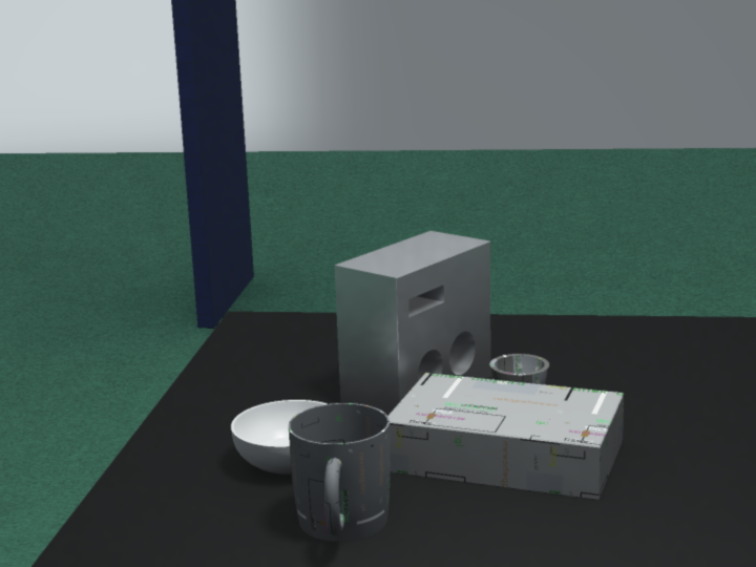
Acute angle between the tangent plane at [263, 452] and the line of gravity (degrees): 5
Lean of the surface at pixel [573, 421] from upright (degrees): 90
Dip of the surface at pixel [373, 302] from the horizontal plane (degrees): 90
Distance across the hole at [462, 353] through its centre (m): 0.04
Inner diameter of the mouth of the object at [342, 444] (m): 0.07
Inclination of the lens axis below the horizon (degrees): 17
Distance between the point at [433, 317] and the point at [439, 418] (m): 0.13
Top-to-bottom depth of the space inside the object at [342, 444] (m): 0.08
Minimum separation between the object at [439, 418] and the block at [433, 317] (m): 0.01
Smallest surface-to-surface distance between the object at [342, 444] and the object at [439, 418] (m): 0.05
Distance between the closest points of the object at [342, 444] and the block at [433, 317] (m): 0.14
